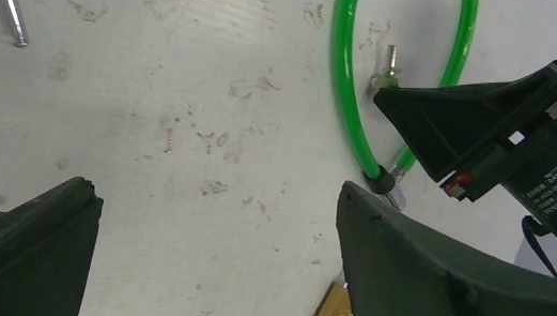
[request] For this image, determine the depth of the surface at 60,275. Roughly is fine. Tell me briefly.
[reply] 0.11m.
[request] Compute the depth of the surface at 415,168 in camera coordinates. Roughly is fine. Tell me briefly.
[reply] That's 0.47m.
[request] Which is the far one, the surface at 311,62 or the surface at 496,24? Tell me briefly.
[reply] My answer is the surface at 496,24.
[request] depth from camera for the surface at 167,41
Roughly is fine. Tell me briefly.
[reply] Maybe 0.24m.
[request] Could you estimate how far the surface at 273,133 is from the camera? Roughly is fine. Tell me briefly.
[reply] It's roughly 0.32m from the lens.
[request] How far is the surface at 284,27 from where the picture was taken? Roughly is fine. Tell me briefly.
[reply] Maybe 0.30m.
